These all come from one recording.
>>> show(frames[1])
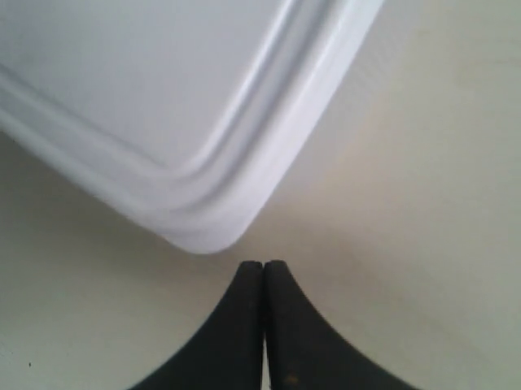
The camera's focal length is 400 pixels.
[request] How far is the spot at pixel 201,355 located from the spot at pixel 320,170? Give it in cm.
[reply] The 3D distance between the spot at pixel 201,355 and the spot at pixel 320,170 comes to 8.5 centimeters.
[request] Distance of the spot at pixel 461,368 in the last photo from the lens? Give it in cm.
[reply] The camera's distance to the spot at pixel 461,368 in the last photo comes out to 12.0 centimeters.
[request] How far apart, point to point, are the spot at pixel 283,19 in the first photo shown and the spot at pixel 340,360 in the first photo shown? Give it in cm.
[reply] The straight-line distance between the spot at pixel 283,19 in the first photo shown and the spot at pixel 340,360 in the first photo shown is 12.2 centimeters.
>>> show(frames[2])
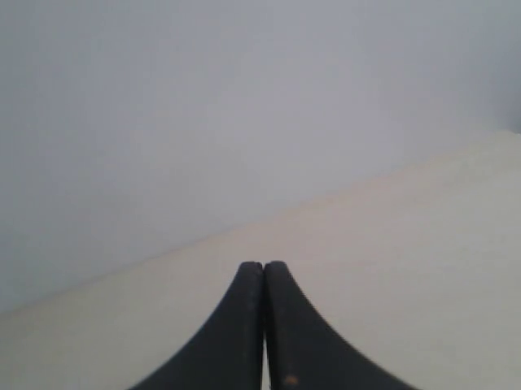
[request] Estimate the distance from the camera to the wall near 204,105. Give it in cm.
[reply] The range from the camera to the wall near 204,105 is 67.3 centimeters.
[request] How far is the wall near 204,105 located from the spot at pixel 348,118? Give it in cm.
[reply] The vector from the wall near 204,105 to the spot at pixel 348,118 has a length of 24.9 centimeters.
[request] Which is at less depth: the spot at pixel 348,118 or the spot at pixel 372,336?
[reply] Of the spot at pixel 348,118 and the spot at pixel 372,336, the lower depth value goes to the spot at pixel 372,336.
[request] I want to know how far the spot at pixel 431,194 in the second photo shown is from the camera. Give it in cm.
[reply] The camera depth at the spot at pixel 431,194 in the second photo shown is 61.0 centimeters.
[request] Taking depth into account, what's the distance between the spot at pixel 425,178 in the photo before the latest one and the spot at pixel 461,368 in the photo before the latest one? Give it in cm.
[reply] A straight line from the spot at pixel 425,178 in the photo before the latest one to the spot at pixel 461,368 in the photo before the latest one would be 5.7 centimeters long.
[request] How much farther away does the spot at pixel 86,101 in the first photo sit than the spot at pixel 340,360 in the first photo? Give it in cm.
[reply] From the viewpoint, the spot at pixel 86,101 in the first photo is farther than the spot at pixel 340,360 in the first photo by approximately 12.7 centimeters.
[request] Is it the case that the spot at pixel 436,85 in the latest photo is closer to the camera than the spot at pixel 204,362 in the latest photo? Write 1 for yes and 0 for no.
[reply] 0
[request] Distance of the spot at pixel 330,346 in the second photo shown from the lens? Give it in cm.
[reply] The image puts the spot at pixel 330,346 in the second photo shown at a depth of 7.4 centimeters.
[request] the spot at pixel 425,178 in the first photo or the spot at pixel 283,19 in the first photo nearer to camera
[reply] In the depth comparison of the spot at pixel 425,178 in the first photo and the spot at pixel 283,19 in the first photo, the closer one is the spot at pixel 425,178 in the first photo.
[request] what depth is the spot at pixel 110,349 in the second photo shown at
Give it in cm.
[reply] The camera's distance to the spot at pixel 110,349 in the second photo shown comes out to 55.7 centimeters.
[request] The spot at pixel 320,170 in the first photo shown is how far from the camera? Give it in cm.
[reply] From the lens, the spot at pixel 320,170 in the first photo shown is about 14.1 centimeters away.
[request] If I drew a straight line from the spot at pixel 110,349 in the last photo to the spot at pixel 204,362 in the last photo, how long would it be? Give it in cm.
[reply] The straight-line distance between the spot at pixel 110,349 in the last photo and the spot at pixel 204,362 in the last photo is 56.5 centimeters.
